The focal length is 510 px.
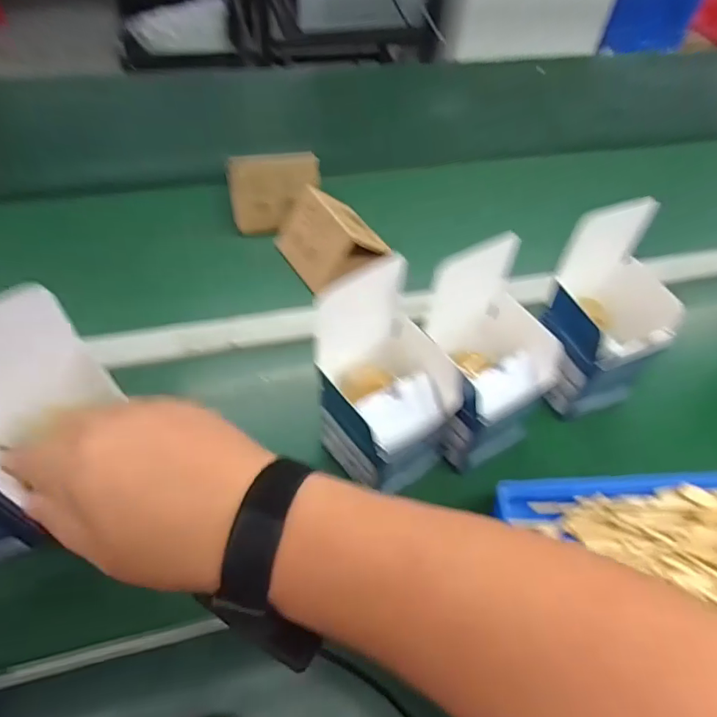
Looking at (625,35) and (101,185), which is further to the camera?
(625,35)

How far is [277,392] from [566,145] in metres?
0.837

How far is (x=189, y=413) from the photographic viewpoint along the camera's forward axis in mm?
263

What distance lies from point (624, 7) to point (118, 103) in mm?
1867

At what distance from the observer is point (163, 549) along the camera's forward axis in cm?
22.4

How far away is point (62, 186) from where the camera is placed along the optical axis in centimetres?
106.1

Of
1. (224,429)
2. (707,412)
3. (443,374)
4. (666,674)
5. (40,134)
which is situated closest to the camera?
(666,674)

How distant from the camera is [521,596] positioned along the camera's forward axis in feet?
0.682

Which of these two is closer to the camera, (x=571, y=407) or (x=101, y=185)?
(x=571, y=407)

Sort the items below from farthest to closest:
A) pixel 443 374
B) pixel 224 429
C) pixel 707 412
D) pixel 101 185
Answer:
pixel 101 185, pixel 707 412, pixel 443 374, pixel 224 429

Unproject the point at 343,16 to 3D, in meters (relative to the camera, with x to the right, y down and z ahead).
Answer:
(-0.052, -1.221, 1.843)

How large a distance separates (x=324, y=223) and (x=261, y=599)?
42.7cm

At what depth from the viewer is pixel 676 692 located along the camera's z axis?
0.590ft

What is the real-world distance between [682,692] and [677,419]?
603 millimetres

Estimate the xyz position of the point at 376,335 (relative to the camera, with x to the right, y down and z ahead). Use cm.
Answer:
(1.5, -1.8, 41.3)

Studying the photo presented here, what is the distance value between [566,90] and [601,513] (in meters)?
0.873

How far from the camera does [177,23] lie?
209.6 centimetres

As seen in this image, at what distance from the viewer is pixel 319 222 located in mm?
569

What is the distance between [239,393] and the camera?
1.865ft

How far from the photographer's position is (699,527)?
1.297 ft

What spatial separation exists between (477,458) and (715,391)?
1.348ft

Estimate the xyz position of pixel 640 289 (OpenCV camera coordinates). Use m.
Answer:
(0.254, -0.061, 0.452)

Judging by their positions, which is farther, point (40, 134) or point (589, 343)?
point (40, 134)
